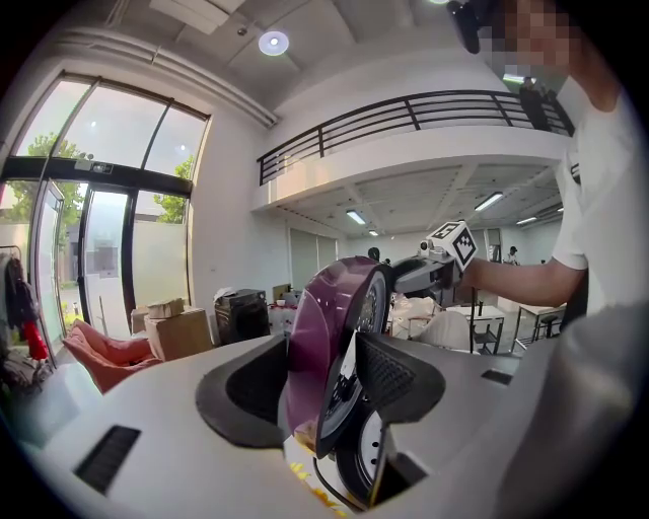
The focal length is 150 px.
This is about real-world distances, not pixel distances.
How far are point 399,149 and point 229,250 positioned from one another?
3.10 metres

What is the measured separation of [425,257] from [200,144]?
3.81 metres

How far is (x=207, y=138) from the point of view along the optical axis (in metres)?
2.01

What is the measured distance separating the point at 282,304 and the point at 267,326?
721 mm

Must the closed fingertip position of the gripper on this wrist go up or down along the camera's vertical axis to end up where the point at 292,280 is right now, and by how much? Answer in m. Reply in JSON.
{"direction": "down", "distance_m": 0.498}

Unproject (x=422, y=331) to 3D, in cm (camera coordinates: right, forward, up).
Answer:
(77.1, 97.7, -54.7)

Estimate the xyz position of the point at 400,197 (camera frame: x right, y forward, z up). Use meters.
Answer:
(1.793, 3.100, 1.429)

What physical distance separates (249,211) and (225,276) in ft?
4.63

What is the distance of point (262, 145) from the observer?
10.345 ft

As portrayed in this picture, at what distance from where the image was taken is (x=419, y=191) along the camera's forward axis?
275.0 centimetres

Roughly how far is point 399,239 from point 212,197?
584.3 centimetres

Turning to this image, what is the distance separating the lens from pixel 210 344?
1.31 metres

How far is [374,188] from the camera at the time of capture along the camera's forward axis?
2.74 meters

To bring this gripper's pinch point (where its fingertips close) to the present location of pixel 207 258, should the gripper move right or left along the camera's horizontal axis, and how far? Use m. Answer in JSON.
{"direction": "left", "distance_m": 1.877}

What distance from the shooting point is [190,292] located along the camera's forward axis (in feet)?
6.65

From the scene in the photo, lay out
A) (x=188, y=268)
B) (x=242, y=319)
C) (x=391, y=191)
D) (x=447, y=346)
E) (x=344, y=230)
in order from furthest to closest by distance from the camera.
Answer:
1. (x=344, y=230)
2. (x=391, y=191)
3. (x=188, y=268)
4. (x=242, y=319)
5. (x=447, y=346)

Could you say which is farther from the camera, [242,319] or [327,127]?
[327,127]

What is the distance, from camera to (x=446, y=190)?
251.9cm

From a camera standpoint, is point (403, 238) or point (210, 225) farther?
point (403, 238)

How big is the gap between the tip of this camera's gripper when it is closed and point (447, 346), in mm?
1309

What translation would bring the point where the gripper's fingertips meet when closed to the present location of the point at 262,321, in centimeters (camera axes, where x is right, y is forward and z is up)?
(-86.0, 195.4, -84.7)

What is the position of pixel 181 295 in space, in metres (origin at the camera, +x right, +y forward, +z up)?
(-2.264, 1.944, -0.575)

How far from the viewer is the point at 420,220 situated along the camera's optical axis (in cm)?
474.7

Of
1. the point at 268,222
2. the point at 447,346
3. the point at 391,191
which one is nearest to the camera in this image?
the point at 447,346

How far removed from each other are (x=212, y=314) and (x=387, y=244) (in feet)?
19.09

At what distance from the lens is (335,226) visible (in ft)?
19.17

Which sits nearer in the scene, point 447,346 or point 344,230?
point 447,346
